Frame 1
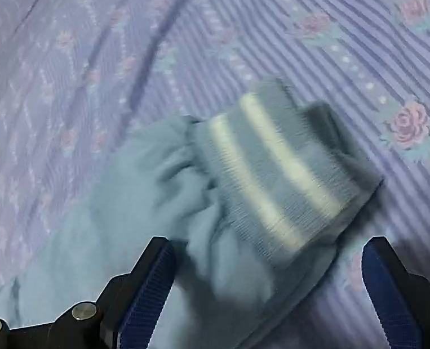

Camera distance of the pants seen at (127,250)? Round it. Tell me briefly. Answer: Roughly 17 centimetres.
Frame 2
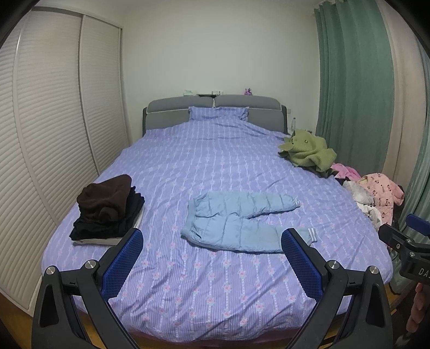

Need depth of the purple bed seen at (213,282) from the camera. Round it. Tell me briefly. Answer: Around 44 centimetres.
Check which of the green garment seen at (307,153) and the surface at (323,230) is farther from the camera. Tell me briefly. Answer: The more distant is the green garment seen at (307,153).
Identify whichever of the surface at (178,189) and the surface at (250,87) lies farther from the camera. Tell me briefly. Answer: The surface at (250,87) is the farther one.
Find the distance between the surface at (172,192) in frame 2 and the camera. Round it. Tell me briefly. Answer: Its depth is about 83 centimetres.
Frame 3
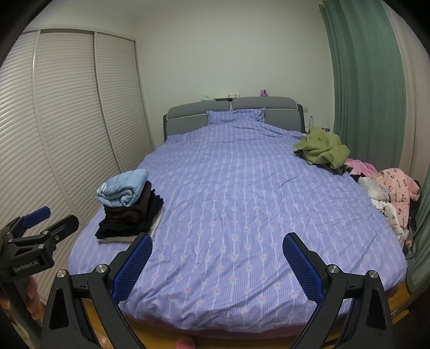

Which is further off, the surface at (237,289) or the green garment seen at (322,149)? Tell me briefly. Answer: the green garment seen at (322,149)
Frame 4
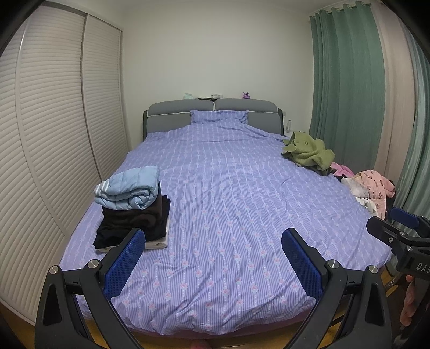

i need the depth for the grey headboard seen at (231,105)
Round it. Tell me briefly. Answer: The grey headboard seen at (231,105) sits about 199 centimetres away.
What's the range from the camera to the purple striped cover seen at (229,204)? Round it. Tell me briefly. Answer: It's roughly 79 centimetres from the lens.
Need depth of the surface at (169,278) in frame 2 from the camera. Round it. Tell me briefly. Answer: It's 45 centimetres away.
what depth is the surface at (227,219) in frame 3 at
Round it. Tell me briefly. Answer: Around 71 centimetres.
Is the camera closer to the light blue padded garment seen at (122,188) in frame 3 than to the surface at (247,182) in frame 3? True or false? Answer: true
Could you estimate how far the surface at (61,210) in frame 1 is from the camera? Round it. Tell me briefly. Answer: Somewhere near 30 centimetres.
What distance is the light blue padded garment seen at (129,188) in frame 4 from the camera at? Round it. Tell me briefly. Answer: Close to 52 centimetres.
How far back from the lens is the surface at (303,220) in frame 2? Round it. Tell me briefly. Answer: I'd say 65 centimetres.
